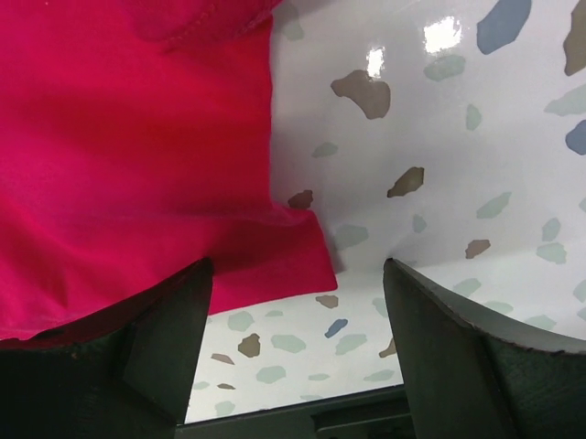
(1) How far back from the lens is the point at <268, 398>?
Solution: 0.217 m
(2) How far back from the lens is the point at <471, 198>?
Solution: 0.131 m
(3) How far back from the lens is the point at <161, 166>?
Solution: 0.120 m
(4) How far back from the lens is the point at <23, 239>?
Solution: 0.138 m
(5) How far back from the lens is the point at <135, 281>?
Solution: 0.149 m
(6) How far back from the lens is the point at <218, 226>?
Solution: 0.135 m
